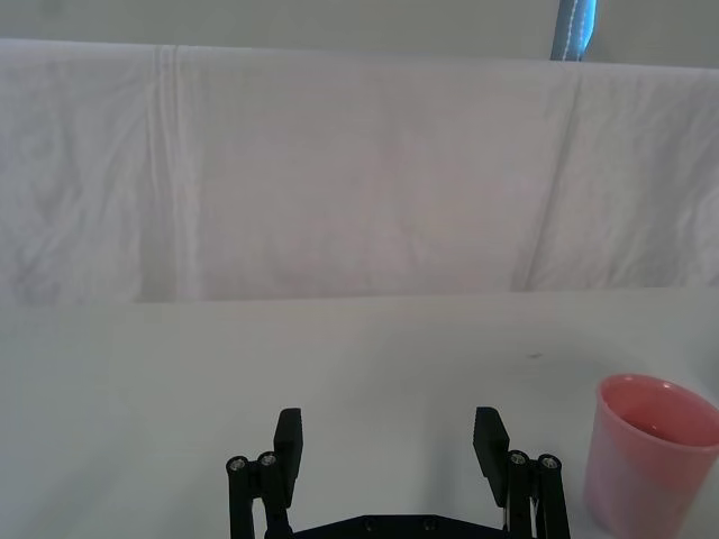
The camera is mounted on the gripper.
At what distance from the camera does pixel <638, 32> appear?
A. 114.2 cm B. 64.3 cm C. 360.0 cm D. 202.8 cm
B

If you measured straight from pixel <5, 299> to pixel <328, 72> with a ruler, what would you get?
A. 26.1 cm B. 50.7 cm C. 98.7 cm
B

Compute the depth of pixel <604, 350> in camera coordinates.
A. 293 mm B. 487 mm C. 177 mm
B

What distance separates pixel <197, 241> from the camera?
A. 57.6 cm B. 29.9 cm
A

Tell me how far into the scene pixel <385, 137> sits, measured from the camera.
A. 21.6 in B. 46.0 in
A

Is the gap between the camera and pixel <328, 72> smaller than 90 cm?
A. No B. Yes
B

